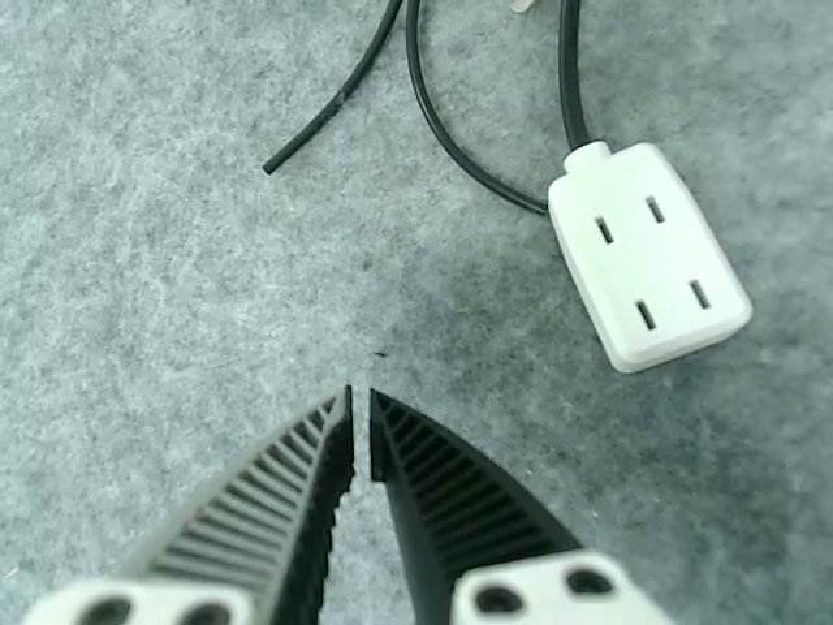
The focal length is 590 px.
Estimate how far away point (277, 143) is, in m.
0.186
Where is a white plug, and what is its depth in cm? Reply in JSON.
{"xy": [660, 289], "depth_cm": 13.0}
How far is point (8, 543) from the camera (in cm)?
19.4
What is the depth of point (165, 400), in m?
0.185
